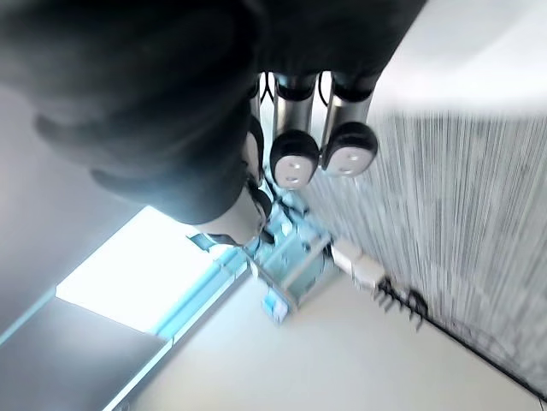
(1) I need the depth offset of the point at (474, 54) relative to the point at (232, 121), please.
Solution: ~205 mm
(2) Find the depth of the point at (302, 110).
Solution: ~117 mm
(3) Between the point at (258, 186) and the point at (509, 20), what's closest to the camera?
Solution: The point at (258, 186)
(4) From the camera, how far is the point at (235, 175)?
Solution: ~82 mm
(5) Give the depth of the point at (263, 57) relative to the camera.
Solution: ~69 mm
(6) How far does the point at (258, 186) sit from the point at (302, 110)?
Solution: ~40 mm
